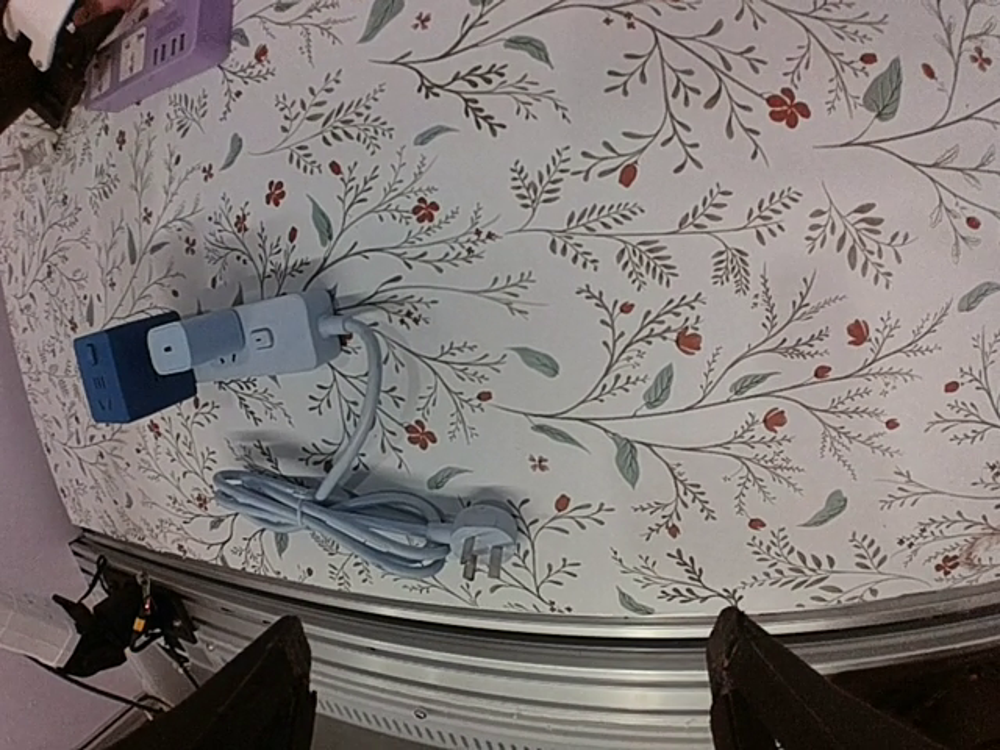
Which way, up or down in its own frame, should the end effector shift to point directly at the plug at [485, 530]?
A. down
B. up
A
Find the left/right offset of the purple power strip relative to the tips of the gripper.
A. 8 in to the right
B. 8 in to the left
B
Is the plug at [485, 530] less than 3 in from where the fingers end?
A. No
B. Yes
A
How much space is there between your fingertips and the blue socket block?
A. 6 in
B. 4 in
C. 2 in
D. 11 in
D
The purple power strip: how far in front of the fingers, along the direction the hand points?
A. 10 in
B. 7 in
A
